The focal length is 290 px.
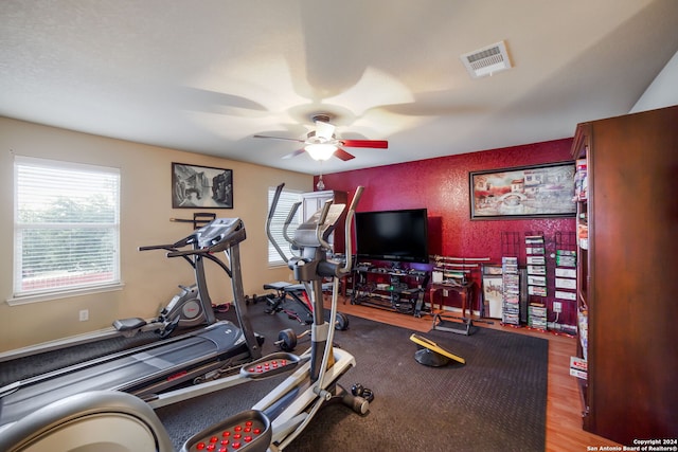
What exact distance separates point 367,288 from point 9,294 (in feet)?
14.4

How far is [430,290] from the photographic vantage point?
4.17m

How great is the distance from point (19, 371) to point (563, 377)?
192 inches

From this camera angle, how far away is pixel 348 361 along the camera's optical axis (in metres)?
2.25

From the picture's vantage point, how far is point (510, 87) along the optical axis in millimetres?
2242

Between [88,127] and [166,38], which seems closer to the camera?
[166,38]

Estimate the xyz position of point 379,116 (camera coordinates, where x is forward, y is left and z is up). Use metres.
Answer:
(2.85, -0.41, 1.09)

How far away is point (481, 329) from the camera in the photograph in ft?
12.1

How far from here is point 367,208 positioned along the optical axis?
5438mm

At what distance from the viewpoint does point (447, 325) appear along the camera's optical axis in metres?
3.83

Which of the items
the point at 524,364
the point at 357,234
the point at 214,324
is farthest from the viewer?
the point at 357,234

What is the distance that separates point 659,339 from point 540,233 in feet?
8.14

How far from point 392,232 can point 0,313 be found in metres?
4.68

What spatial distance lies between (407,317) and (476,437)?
2.43 metres

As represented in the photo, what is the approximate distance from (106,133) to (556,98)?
185 inches

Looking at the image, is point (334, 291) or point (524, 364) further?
point (524, 364)

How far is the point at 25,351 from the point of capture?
2.89 m

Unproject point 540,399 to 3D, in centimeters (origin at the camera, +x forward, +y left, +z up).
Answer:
(219, -155, -133)

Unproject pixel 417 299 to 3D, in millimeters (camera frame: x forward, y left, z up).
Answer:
(4316, -1191, -1103)

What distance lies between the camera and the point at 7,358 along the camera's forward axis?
9.20 feet

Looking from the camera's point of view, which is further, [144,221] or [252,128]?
[144,221]

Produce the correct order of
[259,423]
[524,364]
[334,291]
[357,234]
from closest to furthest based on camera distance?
[259,423] → [334,291] → [524,364] → [357,234]

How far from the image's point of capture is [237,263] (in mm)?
2842
